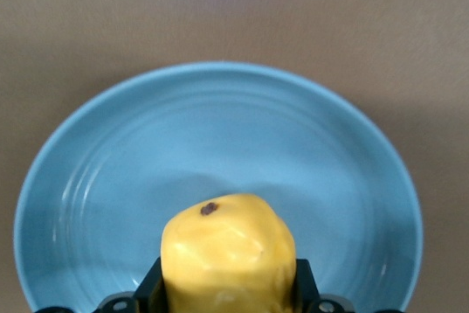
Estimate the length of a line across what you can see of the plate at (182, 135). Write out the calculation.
True span ≈ 17.6 cm
Edges: (22, 189), (414, 189)
Span in the image = 414 - 22 = 392 px
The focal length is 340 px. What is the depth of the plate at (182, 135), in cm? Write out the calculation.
Distance from the camera = focal length * true span / span in the image = 340 * 17.6 / 392 = 15.3 cm
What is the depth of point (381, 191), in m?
0.164
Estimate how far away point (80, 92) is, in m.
0.161
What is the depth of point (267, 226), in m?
0.136
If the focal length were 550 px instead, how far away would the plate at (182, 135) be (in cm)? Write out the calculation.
Distance from the camera = focal length * true span / span in the image = 550 * 17.6 / 392 = 24.7 cm
